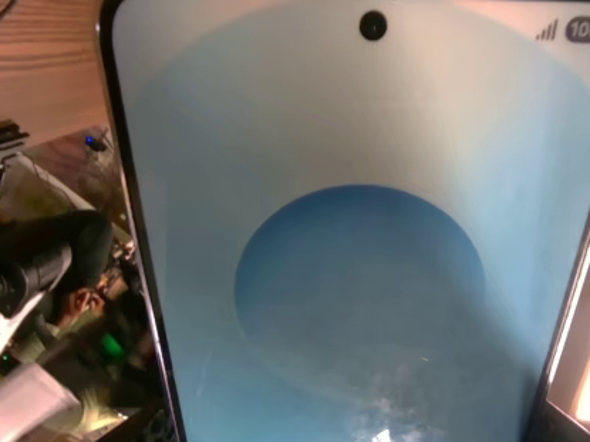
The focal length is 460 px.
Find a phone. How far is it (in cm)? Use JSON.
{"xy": [368, 142], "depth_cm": 6.6}
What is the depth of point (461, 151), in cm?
6.6
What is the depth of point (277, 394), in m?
0.08
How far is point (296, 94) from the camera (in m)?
0.06
